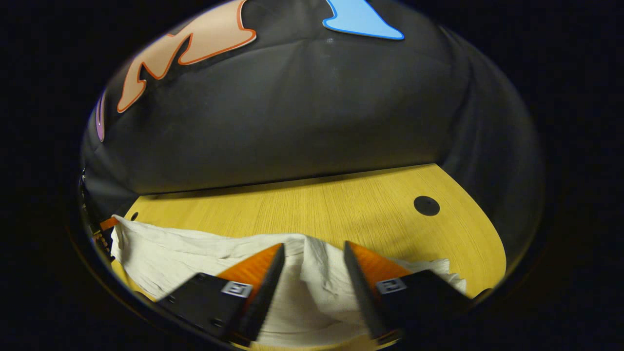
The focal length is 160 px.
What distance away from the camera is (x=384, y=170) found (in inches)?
13.44

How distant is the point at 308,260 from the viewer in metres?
0.15

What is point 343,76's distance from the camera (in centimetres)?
18.4

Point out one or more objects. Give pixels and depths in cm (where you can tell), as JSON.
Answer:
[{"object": "black booth wall", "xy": [302, 131], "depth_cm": 23.9}, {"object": "trousers", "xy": [185, 258]}]

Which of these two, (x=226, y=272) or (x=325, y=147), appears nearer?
(x=226, y=272)

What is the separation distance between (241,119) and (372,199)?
276 millimetres

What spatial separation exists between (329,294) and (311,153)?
243 mm

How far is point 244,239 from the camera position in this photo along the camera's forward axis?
0.20 meters

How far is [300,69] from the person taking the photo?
172 millimetres

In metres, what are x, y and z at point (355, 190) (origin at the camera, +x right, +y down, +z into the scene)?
(0.084, 0.026, 0.300)

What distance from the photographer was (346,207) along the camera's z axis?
267 mm

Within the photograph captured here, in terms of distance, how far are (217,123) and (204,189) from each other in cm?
24.0

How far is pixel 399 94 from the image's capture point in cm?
20.4

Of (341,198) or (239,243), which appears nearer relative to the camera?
(239,243)

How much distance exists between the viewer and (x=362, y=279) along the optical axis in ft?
0.27

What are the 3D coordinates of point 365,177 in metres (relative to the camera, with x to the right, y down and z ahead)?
(0.116, -0.004, 0.330)

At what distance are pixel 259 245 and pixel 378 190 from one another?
24.1 centimetres

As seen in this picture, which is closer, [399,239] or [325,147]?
[399,239]
